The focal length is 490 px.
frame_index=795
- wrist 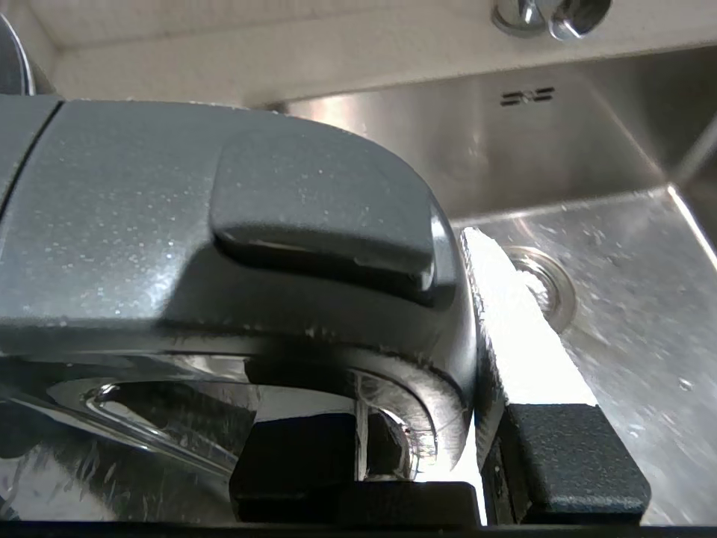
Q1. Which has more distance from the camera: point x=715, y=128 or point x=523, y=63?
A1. point x=715, y=128

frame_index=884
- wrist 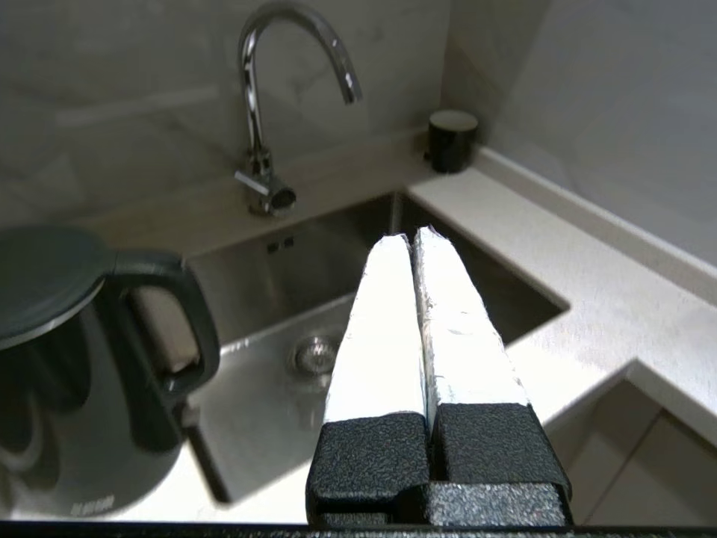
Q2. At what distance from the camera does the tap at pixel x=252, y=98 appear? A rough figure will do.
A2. approx. 705 mm

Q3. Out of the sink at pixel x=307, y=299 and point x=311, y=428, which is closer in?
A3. point x=311, y=428

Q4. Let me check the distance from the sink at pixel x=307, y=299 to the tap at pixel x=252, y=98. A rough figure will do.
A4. approx. 376 mm

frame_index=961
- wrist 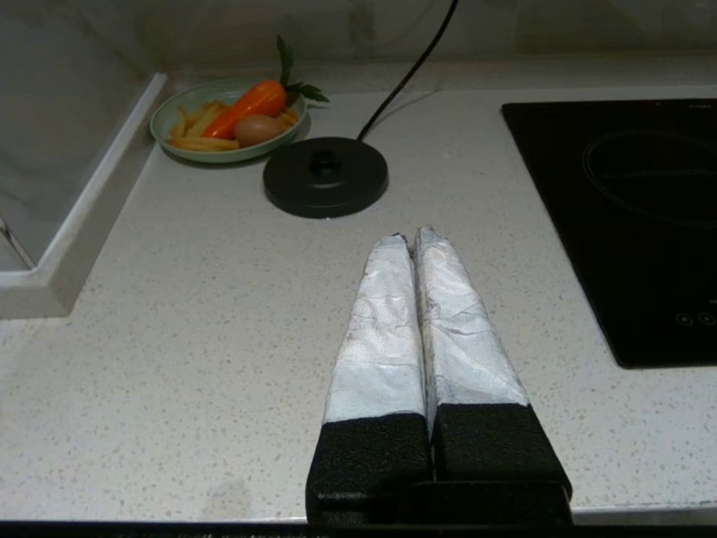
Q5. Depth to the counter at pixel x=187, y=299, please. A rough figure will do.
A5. approx. 429 mm

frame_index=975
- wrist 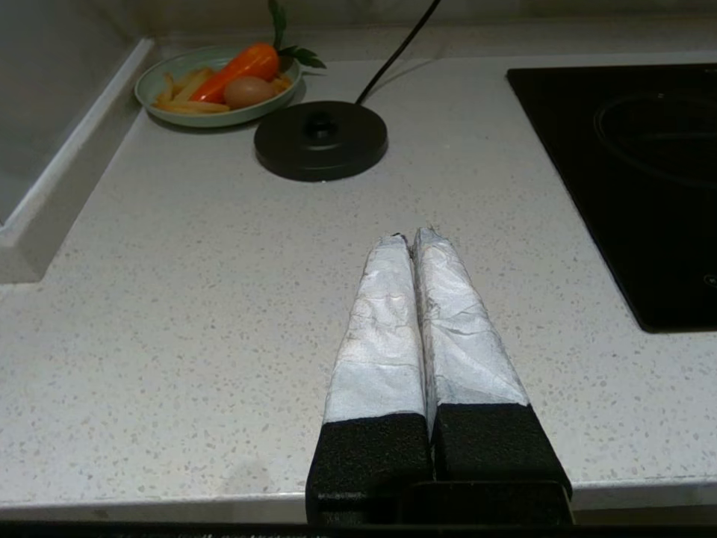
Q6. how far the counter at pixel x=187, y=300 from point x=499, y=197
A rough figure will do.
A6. approx. 282 mm

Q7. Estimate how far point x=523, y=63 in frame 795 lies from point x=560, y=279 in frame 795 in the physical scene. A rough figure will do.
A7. approx. 251 mm

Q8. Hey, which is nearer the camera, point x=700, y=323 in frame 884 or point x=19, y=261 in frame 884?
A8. point x=19, y=261 in frame 884

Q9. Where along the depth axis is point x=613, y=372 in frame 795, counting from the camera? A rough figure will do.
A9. approx. 496 mm

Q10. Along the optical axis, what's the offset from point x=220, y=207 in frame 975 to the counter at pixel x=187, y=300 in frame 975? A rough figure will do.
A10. approx. -78 mm

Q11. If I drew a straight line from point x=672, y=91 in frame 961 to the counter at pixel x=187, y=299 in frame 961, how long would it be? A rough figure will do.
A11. approx. 704 mm

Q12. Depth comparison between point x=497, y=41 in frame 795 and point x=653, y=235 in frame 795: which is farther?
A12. point x=653, y=235 in frame 795

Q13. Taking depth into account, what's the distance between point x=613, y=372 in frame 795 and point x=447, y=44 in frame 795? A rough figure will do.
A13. approx. 363 mm

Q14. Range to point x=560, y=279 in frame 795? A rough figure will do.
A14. approx. 545 mm

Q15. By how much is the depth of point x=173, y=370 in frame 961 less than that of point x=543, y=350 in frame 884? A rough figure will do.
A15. 203 mm

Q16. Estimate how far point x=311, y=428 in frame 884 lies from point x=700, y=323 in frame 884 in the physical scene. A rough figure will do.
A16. approx. 562 mm

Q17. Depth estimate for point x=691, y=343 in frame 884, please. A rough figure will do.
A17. approx. 592 mm

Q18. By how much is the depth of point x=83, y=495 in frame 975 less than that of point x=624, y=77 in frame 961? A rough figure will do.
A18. 426 mm

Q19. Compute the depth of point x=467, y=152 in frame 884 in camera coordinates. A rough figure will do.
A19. approx. 904 mm

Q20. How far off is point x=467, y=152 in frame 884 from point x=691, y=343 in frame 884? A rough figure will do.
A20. approx. 488 mm

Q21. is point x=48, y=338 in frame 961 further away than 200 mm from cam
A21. yes

